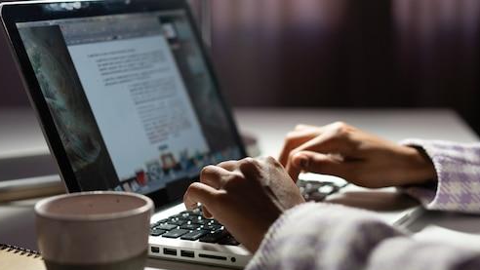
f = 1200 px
what is the distance from camera to the laptop keyboard near 215,229 minus the distance to the gray coffee mug near 95,247
(in mm) Roughly is fine. 168 mm.
does the mug rim sit closer to the lens than the laptop screen does Yes.
Measure the straight-line distance from the gray coffee mug near 95,247 to the laptop screen near 130,97. (in mm) Roughly is fine. 355 mm.
